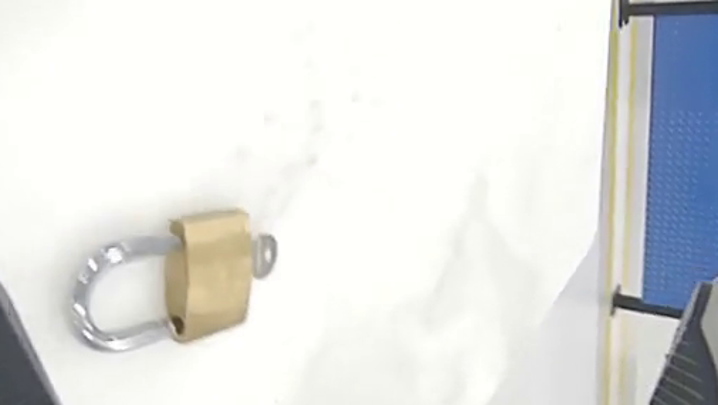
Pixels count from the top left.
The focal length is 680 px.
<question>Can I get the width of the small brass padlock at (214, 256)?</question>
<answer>Around 39 mm, I'd say.</answer>
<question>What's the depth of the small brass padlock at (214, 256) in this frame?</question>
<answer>About 248 mm.</answer>
